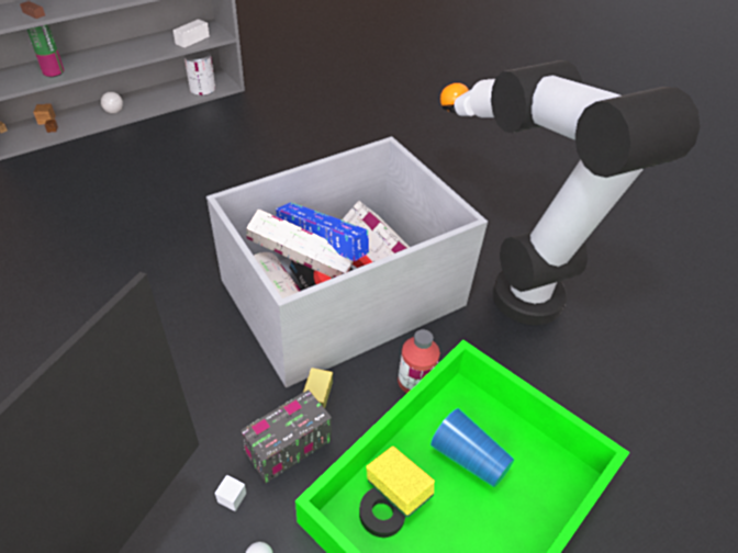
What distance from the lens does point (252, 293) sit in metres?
1.022

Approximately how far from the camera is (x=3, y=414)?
0.458 meters

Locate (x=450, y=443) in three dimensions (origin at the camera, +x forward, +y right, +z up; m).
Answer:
(0.930, 0.125, -0.257)

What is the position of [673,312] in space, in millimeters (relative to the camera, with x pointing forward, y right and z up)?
(1228, 598, -70)

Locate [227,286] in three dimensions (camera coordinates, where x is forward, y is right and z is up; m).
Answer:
(1.191, -0.285, -0.021)

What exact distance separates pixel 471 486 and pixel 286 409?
12.28 inches

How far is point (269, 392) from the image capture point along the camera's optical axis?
1.043 m

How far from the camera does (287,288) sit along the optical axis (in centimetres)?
106.3

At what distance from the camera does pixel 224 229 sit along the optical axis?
1.033 meters

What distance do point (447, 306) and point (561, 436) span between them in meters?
0.314

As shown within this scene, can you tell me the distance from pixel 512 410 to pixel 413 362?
0.198 m

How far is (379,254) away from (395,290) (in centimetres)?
14.5

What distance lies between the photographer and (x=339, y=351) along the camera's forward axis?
1.070m

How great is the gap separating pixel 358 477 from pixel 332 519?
0.255 ft

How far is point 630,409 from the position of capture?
1064 millimetres

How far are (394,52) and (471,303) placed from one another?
1095 millimetres

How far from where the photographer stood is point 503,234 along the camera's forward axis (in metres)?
1.366

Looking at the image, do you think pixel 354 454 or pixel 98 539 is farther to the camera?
pixel 354 454

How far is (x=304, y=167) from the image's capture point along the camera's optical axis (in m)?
1.139
